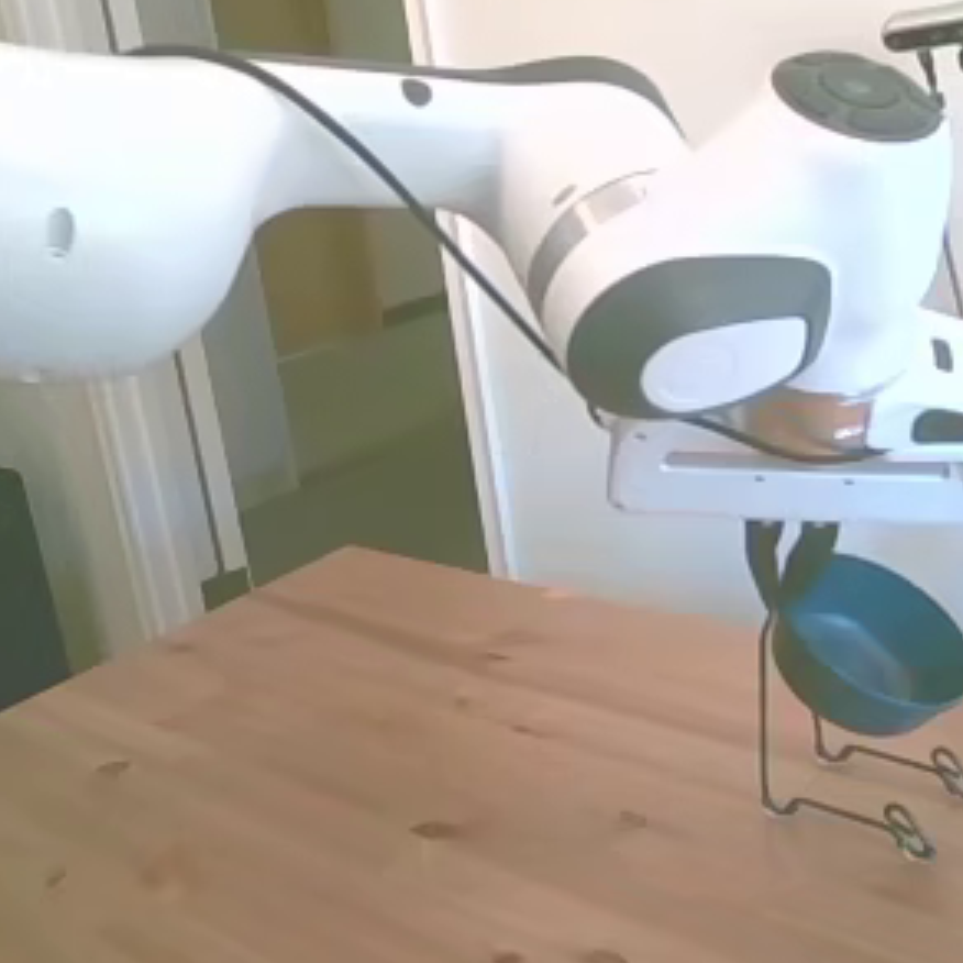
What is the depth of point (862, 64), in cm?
51.1
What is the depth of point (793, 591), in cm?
72.4
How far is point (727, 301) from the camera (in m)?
0.486
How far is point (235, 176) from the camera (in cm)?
43.4
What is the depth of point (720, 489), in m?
0.655
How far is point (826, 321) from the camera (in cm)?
52.3
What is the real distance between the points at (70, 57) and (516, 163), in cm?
19.6
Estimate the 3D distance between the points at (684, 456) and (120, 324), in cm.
31.7
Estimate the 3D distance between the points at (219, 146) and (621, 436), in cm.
27.5
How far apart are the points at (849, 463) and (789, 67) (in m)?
0.216
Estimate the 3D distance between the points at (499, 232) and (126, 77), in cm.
19.0
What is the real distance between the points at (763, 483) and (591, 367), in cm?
18.1
